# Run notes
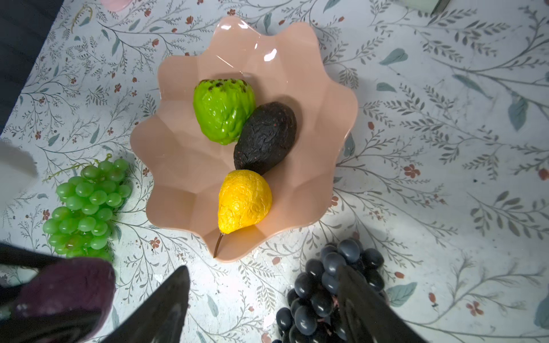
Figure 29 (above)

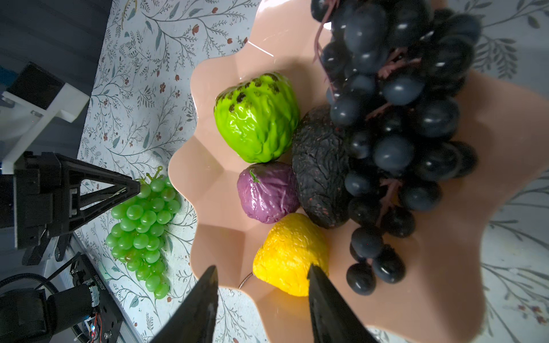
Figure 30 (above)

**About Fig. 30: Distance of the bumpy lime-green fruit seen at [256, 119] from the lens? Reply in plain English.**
Roughly 14.2 centimetres from the viewpoint.

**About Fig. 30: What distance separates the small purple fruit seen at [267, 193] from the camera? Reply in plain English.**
Around 15.5 centimetres.

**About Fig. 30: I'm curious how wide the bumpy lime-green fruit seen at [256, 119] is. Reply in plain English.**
Around 6.7 centimetres, I'd say.

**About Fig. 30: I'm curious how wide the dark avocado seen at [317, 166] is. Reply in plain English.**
That'd be about 4.1 centimetres.

